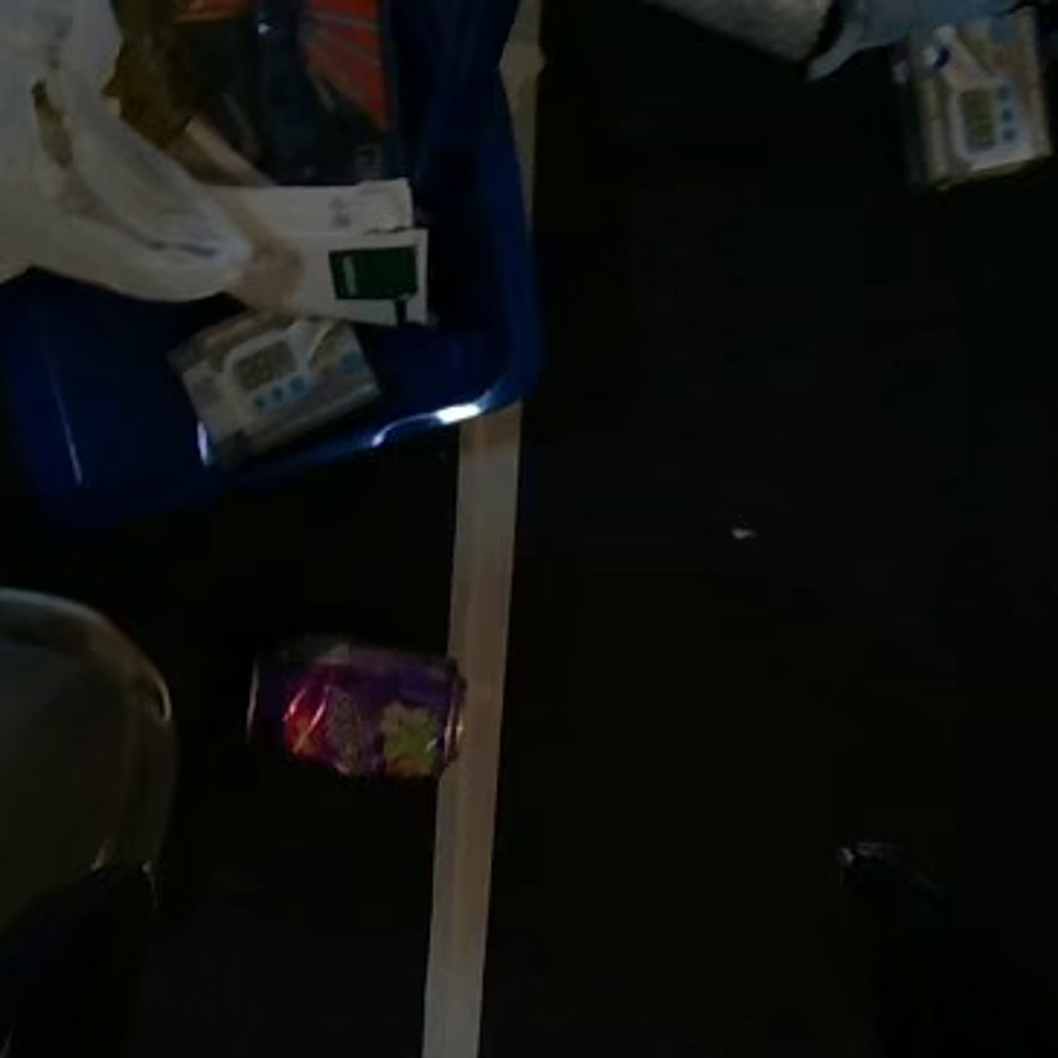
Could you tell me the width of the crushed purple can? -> 6.5 cm
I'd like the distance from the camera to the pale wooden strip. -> 62.7 cm
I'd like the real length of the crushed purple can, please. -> 10.3 cm
